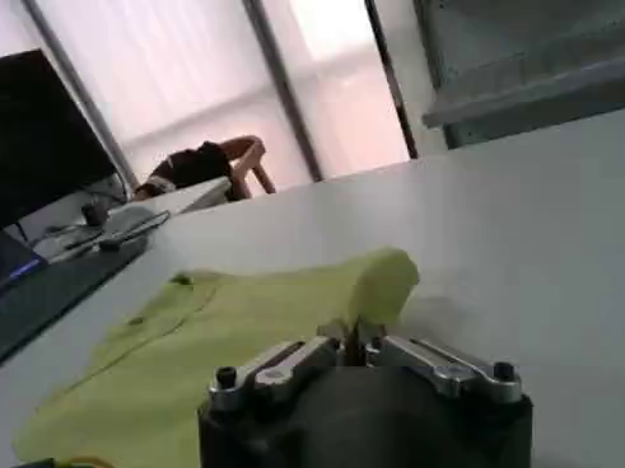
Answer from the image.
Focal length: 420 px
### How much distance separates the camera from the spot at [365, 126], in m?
Roughly 1.765 m from the viewpoint.

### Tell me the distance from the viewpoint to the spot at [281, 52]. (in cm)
Somewhere near 177.9 cm.

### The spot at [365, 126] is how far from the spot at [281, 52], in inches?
I get 18.3 in.

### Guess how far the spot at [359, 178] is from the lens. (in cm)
That's 57.3 cm.

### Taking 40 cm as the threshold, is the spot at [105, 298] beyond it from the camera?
Yes.

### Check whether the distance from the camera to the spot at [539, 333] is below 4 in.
No.

